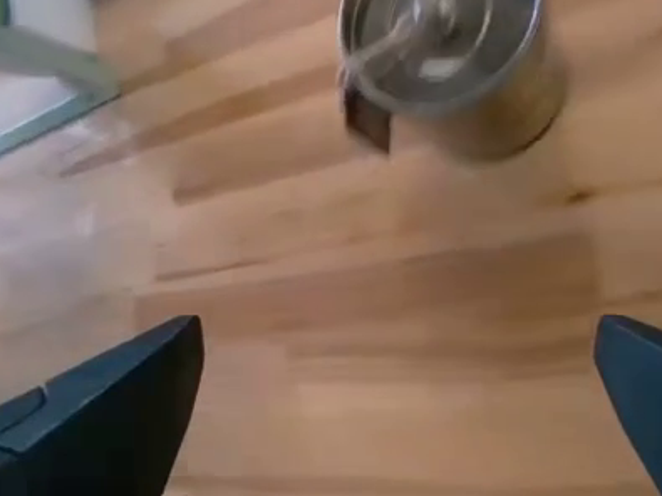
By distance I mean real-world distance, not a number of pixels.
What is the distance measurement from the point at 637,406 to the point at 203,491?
307 millimetres

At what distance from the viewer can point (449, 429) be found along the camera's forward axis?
10.72 inches

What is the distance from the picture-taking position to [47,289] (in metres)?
0.416

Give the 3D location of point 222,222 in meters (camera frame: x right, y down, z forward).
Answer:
(-0.068, -0.016, 0.344)

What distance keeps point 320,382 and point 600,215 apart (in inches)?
6.71

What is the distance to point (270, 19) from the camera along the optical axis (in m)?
0.336

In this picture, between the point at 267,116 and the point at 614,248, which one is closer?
the point at 614,248

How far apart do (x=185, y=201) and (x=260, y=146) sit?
66 mm

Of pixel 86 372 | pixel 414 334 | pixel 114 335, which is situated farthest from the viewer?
pixel 114 335

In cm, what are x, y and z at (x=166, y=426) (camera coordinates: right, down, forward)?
(-2.7, 2.9, 9.1)

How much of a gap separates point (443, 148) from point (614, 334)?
0.188 m

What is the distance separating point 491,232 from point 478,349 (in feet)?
0.193

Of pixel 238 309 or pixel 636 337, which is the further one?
pixel 238 309

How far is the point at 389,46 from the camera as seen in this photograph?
0.650ft

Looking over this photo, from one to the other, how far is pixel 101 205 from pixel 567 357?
320mm

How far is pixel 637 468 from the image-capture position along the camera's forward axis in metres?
0.233

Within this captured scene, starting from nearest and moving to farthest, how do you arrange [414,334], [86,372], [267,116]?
[86,372]
[414,334]
[267,116]

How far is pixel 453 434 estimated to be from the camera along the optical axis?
27.1 centimetres

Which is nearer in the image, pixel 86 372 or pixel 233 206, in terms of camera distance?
pixel 86 372

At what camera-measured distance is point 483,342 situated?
0.266m

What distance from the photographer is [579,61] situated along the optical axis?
0.252 m

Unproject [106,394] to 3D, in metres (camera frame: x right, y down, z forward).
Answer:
(-0.030, 0.020, 0.074)

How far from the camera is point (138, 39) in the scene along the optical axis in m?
0.387
